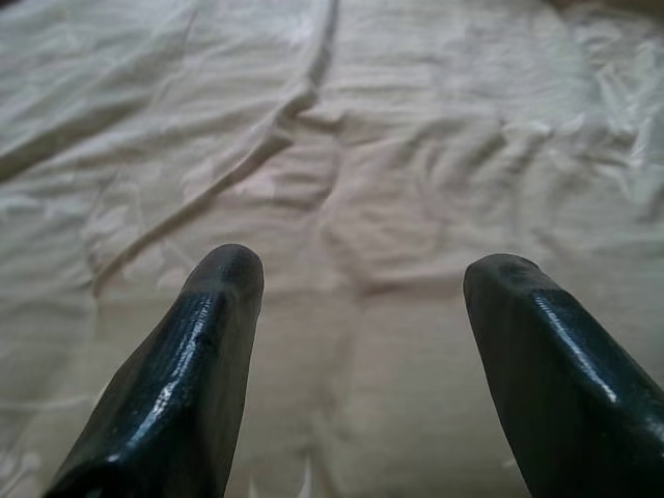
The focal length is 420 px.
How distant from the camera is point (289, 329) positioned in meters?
0.23

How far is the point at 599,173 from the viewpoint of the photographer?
0.33 metres

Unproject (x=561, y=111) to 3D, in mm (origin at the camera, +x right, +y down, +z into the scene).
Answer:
(204, -124, 372)

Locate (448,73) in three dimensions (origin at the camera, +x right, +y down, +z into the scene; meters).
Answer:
(0.108, -0.167, 0.393)

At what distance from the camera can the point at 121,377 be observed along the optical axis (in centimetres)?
6.1

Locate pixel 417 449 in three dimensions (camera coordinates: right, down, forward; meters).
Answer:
(0.041, 0.099, 0.204)

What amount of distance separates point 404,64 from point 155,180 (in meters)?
0.25

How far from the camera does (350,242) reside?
268 mm

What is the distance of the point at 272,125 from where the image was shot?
318 mm

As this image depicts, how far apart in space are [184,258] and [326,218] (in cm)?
9.3

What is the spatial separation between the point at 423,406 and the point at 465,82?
301 millimetres

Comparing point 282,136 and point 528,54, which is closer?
point 282,136

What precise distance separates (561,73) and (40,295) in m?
0.48

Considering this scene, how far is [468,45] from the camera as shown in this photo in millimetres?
432

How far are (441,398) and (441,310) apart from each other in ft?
0.17

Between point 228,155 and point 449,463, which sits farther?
point 228,155

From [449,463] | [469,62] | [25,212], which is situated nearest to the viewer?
[449,463]

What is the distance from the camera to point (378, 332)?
0.23 metres

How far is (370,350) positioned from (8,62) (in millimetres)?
352

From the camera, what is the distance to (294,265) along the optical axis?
25.4 centimetres

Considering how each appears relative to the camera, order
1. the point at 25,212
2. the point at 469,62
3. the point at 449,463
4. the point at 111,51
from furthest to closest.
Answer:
the point at 469,62 → the point at 111,51 → the point at 25,212 → the point at 449,463

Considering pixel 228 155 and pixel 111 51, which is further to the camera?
pixel 111 51

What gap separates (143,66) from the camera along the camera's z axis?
341 mm
